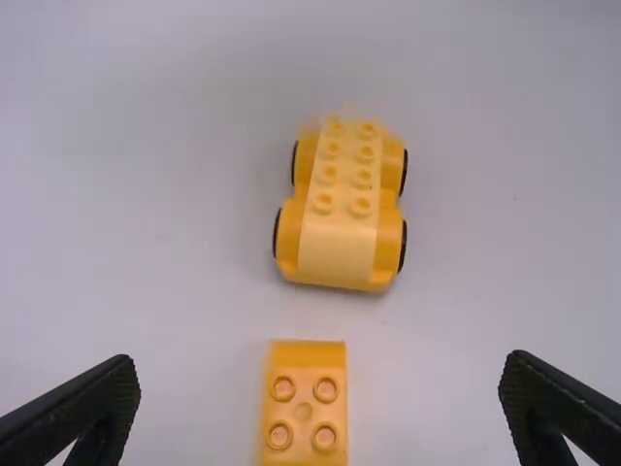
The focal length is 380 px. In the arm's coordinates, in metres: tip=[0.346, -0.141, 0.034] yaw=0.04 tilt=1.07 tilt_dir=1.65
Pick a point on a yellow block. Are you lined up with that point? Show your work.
Yellow block: pixel (304, 404)
Spot straight below the gripper: (329, 410)
Offset right in the picture ≈ -0.009 m
Offset up in the picture ≈ 0.002 m
Picture right, in the arm's axes = (cos(yaw), sin(yaw)) = (cos(0.04), sin(0.04)) = (0.999, 0.040)
Picture up, in the arm's axes = (-sin(yaw), cos(yaw)) = (-0.040, 0.999)
Move = offset right · picture right + offset up · picture up = -0.009 · (0.999, 0.040) + 0.002 · (-0.040, 0.999) = (-0.009, 0.002) m
Goal = tip + move = (0.346, -0.141) + (-0.009, 0.002) = (0.337, -0.139) m
Length of the move = √((-0.009)² + 0.002²) = 0.009 m
Lined up (within 0.02 m)? 0.009 < 0.02, so yes
